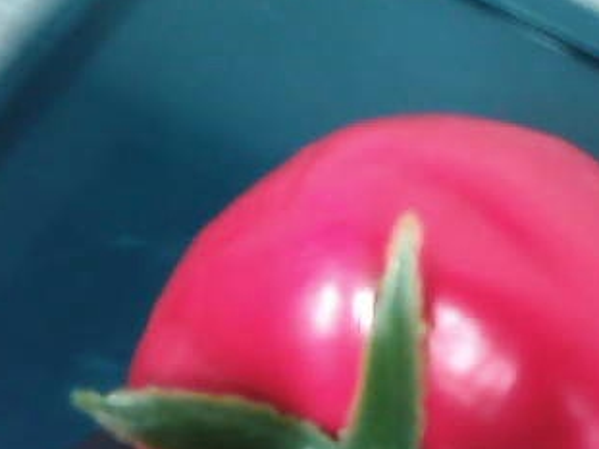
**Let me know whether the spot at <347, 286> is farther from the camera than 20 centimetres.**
Nope.

